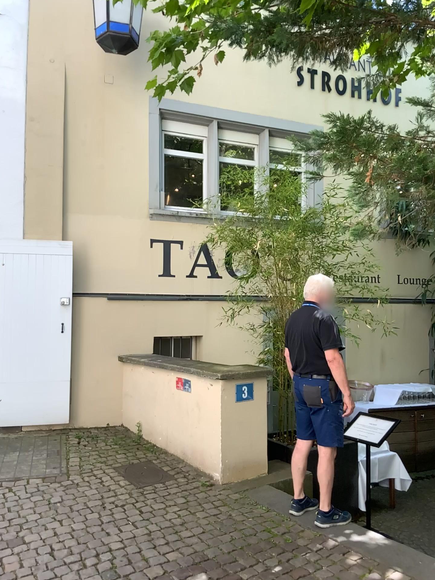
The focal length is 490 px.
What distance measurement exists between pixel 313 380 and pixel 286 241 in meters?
1.80

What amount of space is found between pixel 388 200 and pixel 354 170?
244 mm

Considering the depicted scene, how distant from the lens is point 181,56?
4387 mm

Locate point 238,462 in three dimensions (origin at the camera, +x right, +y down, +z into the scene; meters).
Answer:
(0.18, 1.52, 4.29)

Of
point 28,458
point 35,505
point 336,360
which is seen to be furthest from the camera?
point 28,458

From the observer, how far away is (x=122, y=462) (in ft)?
15.1

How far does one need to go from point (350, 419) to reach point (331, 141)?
6.76 feet

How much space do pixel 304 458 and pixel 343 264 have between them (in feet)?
6.87

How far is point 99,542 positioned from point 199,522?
69 cm

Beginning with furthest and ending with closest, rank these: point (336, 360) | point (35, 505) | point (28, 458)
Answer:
point (28, 458) > point (35, 505) > point (336, 360)

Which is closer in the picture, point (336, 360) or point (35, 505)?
point (336, 360)

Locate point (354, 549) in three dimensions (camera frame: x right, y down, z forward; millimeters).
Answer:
(840, 1589, 2985)

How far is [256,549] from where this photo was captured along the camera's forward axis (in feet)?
9.93

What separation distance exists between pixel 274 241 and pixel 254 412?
169cm

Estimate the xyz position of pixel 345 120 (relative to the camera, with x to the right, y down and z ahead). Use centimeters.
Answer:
(58, -76, 219)

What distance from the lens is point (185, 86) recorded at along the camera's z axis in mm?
4466

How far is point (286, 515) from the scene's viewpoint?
3.53 meters

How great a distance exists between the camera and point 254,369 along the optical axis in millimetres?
4498

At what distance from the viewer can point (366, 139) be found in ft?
7.57

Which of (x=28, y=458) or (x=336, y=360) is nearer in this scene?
(x=336, y=360)

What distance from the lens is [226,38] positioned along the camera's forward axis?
3.98 metres

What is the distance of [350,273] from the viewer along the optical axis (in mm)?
4988
